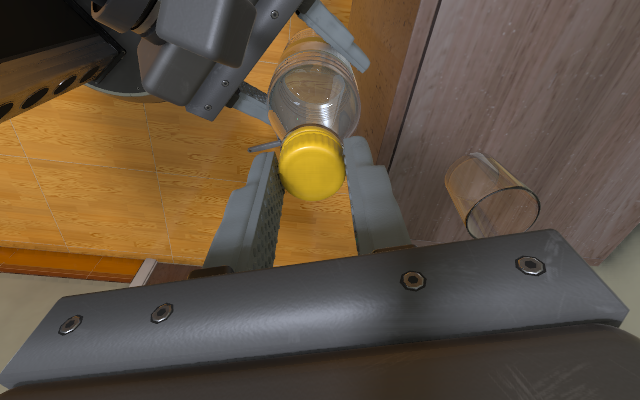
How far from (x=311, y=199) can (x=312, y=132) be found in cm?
3.1

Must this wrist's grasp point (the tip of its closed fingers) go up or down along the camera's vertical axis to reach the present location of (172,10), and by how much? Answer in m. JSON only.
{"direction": "up", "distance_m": 0.044}

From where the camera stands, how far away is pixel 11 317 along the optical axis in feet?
4.27

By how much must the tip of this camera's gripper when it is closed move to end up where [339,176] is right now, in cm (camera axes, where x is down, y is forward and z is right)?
(0.7, -1.0, 1.2)

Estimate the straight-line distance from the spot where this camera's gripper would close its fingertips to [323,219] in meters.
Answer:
1.33

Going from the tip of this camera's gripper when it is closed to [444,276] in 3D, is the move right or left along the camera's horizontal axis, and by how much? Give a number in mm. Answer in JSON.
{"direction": "right", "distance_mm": 26}

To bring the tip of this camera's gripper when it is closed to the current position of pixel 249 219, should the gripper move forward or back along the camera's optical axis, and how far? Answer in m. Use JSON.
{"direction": "back", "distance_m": 0.044}

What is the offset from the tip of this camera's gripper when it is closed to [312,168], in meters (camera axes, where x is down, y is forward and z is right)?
(0.004, -0.012, 0.000)

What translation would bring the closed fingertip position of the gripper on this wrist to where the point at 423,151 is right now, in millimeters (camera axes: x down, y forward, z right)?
(-45, 257, 137)

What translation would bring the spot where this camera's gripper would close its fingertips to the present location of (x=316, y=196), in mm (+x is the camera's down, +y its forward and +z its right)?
(16, -4, 2)

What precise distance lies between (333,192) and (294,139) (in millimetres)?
30

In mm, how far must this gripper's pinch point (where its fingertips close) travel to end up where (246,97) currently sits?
106

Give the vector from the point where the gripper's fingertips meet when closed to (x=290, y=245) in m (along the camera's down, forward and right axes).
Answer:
(0.244, 1.421, -0.143)

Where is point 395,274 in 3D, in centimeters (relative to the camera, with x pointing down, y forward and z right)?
(1.4, 6.1, 1.5)

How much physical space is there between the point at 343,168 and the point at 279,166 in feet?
0.09

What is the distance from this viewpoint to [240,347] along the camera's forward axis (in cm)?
5.5

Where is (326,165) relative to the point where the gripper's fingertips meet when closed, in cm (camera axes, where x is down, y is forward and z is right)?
(0.3, -1.3, 0.6)

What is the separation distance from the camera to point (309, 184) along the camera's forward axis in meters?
0.14

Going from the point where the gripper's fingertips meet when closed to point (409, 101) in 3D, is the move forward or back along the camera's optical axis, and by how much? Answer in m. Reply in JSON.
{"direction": "forward", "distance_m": 0.224}

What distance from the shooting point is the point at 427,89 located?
36.3cm
